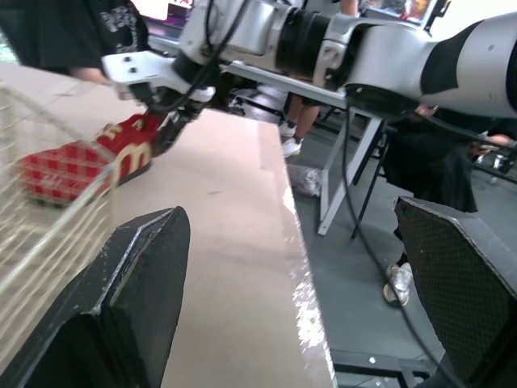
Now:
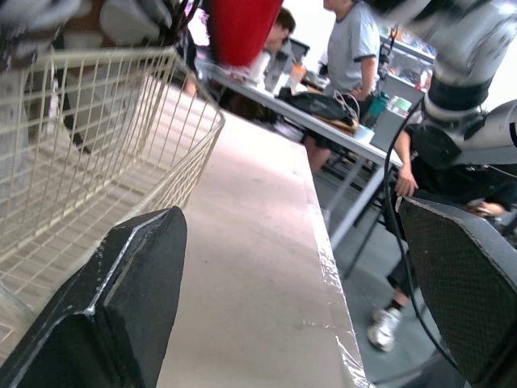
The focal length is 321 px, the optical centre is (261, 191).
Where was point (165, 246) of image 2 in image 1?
on the gripper
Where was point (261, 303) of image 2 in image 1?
out of view
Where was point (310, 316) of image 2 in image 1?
out of view
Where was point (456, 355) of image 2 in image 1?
on the gripper
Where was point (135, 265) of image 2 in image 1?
on the gripper
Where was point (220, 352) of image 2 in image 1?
out of view
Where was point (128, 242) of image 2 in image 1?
on the gripper
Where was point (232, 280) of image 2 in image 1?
hidden
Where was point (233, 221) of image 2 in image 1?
hidden
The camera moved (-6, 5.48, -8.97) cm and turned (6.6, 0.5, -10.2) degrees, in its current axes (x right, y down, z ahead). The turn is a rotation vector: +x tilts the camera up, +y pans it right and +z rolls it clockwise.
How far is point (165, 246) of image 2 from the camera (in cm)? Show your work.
Match in image 1: it moves with the camera, so can't triangulate
Depth ≈ 7.9 cm
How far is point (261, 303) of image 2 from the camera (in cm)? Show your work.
Match in image 1: out of view, so can't triangulate
Depth ≈ 27.1 cm
